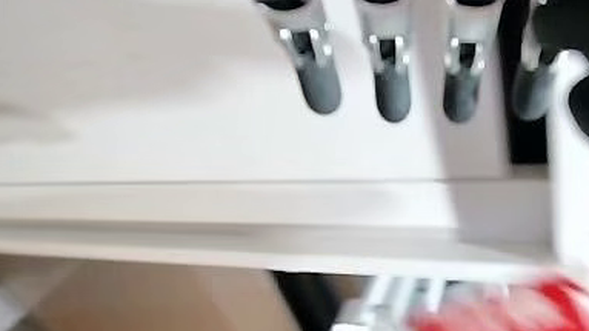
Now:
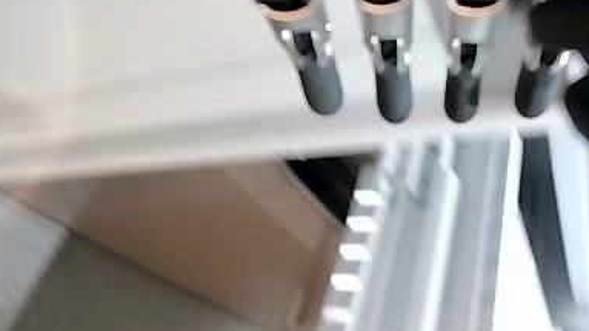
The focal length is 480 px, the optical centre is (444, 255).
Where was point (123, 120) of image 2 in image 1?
[127, 214]
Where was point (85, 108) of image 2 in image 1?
[96, 199]
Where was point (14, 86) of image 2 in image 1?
[37, 172]
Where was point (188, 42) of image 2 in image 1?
[210, 152]
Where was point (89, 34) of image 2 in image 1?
[126, 135]
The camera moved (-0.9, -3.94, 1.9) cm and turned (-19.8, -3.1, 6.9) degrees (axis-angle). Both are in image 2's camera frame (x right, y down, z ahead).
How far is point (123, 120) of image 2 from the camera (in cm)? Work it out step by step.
In image 1: (127, 214)
Lens distortion: small
Corrected for the turn = (127, 214) rotated by (19.8, 3.1, -6.9) degrees = (127, 80)
Disparity in y = 80 - 120 = -40 px
Pixels from centre = 80 - 255 = -175 px
Depth = (focal length × move down - pixels from centre × move ahead) / disparity = (480 × (-3.94) - (-175) × 1.9) / (-40) = (-1891.2 - (-332.5)) / (-40) = -1558.7 / (-40) = 39.0 cm
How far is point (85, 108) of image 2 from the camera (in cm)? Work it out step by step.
In image 1: (96, 199)
Lens distortion: small
Corrected for the turn = (96, 199) rotated by (19.8, 3.1, -6.9) degrees = (91, 68)
Disparity in y = 68 - 108 = -40 px
Pixels from centre = 68 - 255 = -187 px
Depth = (focal length × move down - pixels from centre × move ahead) / disparity = (480 × (-3.94) - (-187) × 1.9) / (-40) = (-1891.2 - (-355.3)) / (-40) = -1535.9 / (-40) = 38.4 cm
